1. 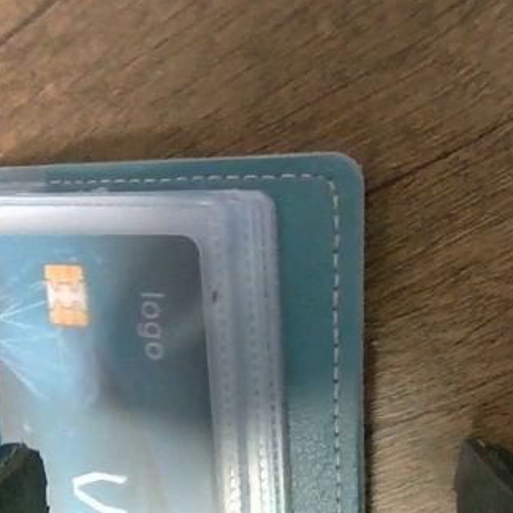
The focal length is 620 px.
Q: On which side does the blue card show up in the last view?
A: left
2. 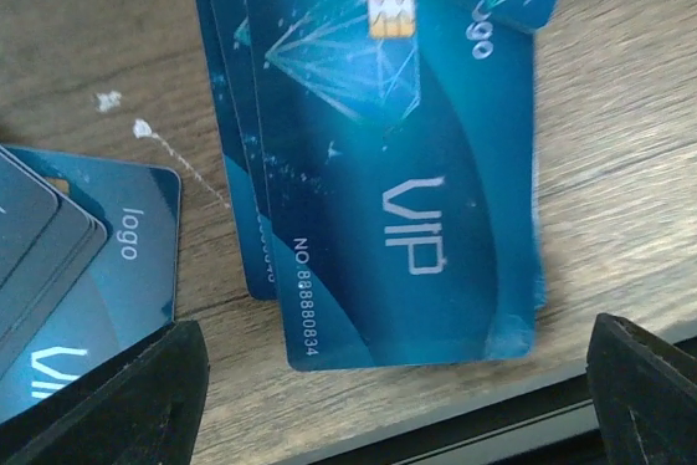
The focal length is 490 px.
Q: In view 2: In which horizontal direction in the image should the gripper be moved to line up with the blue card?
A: left
